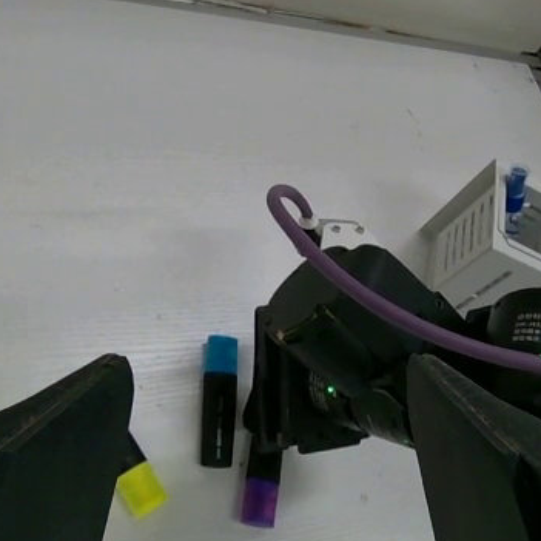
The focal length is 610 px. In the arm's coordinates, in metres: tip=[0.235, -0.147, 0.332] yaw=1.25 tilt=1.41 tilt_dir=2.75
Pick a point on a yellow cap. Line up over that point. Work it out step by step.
Yellow cap: pixel (141, 490)
Going straight down, the gripper lands at: (105, 535)
Offset right in the picture ≈ 0.018 m
Offset up in the picture ≈ 0.028 m
Picture right, in the arm's axes = (cos(yaw), sin(yaw)) = (cos(1.25), sin(1.25)) = (0.315, 0.949)
Picture up, in the arm's axes = (-sin(yaw), cos(yaw)) = (-0.949, 0.315)
Move = offset right × picture right + offset up × picture up = 0.018 × (0.315, 0.949) + 0.028 × (-0.949, 0.315) = (-0.021, 0.026) m
New position = tip + move = (0.235, -0.147) + (-0.021, 0.026) = (0.214, -0.121) m
Length of the move = √((-0.021)² + 0.026²) = 0.033 m
Already lined up (within 0.02 m)? 0.033 ≥ 0.02, so no
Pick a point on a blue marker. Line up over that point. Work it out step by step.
Blue marker: pixel (518, 174)
Going straight down, the gripper lands at: (105, 535)
Offset right in the picture ≈ 0.292 m
Offset up in the picture ≈ 0.291 m
Picture right, in the arm's axes = (cos(yaw), sin(yaw)) = (cos(1.25), sin(1.25)) = (0.315, 0.949)
Picture up, in the arm's axes = (-sin(yaw), cos(yaw)) = (-0.949, 0.315)
Move = offset right × picture right + offset up × picture up = 0.292 × (0.315, 0.949) + 0.291 × (-0.949, 0.315) = (-0.184, 0.369) m
New position = tip + move = (0.235, -0.147) + (-0.184, 0.369) = (0.051, 0.222) m
Length of the move = √((-0.184)² + 0.369²) = 0.412 m
Already lined up (within 0.02 m)? 0.412 ≥ 0.02, so no
